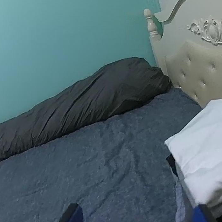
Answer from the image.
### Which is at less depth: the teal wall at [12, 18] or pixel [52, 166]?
Pixel [52, 166]

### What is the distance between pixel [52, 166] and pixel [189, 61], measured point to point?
81.7 cm

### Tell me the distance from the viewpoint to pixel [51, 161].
93.9 cm

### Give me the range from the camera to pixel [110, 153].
83.3 cm

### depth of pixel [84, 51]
128.1 cm

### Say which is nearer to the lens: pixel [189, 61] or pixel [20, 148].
Pixel [189, 61]

